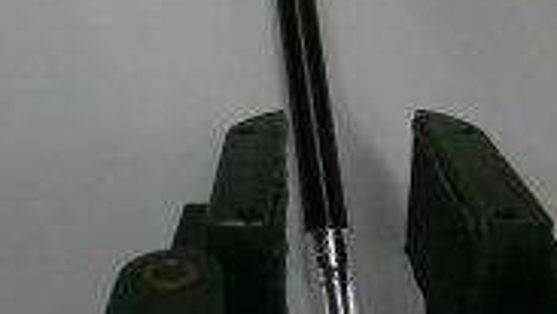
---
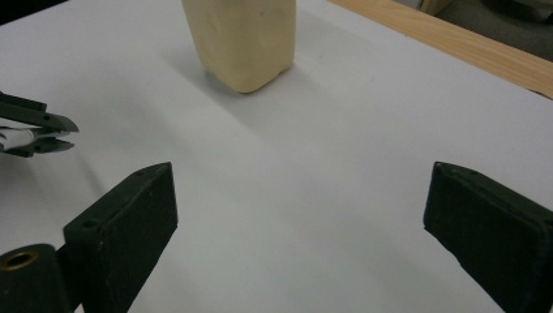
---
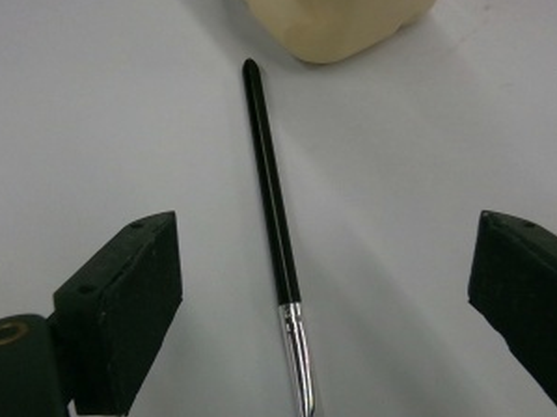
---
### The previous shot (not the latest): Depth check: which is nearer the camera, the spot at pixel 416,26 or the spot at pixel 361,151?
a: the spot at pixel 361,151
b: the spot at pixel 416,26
a

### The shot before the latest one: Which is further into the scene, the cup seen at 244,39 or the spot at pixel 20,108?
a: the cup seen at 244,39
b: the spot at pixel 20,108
a

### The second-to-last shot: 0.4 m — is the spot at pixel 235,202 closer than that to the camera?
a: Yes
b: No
a

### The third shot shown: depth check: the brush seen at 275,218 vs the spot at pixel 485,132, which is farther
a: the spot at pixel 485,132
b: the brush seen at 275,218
a

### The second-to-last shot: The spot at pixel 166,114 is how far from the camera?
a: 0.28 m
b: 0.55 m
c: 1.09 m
a

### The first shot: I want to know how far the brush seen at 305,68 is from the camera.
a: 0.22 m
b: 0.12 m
b

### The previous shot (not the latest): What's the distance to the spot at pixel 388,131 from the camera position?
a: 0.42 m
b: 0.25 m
b

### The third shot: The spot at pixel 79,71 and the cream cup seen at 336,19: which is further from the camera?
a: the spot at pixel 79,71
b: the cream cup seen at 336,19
a

